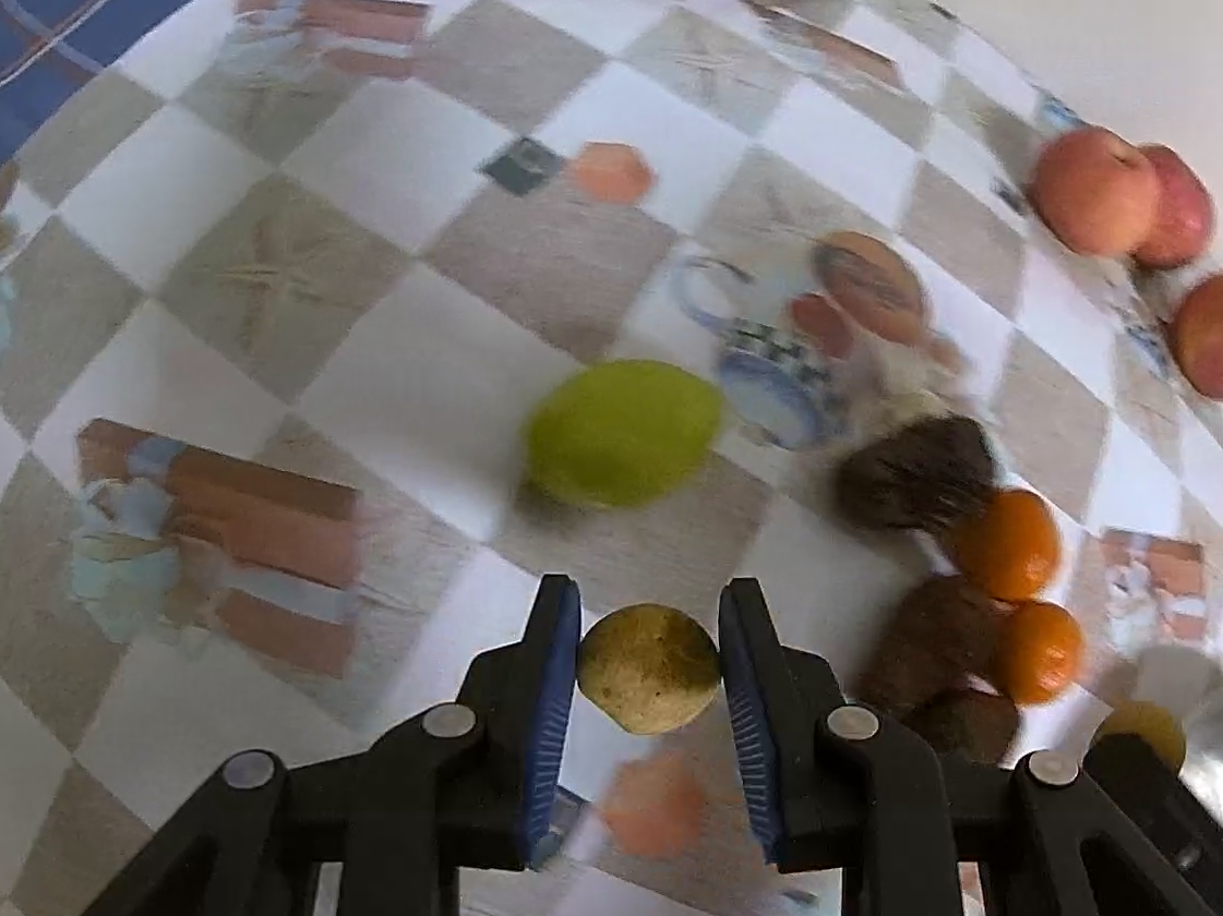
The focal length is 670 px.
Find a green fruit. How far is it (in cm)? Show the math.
Position in the image: (620, 431)
Opposite edges: (526, 433), (714, 433)
Apparent span = 714 − 526 = 188 px
Real span ≈ 4.7 cm
Depth = focal length × real span / apparent span = 670 × 4.7 / 188 = 16.8 cm
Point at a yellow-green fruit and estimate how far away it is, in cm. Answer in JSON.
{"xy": [650, 667], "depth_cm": 10.9}
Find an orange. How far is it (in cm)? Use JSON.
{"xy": [1008, 549], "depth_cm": 18.6}
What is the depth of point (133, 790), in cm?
11.8
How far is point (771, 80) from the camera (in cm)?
26.6
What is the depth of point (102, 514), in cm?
14.0
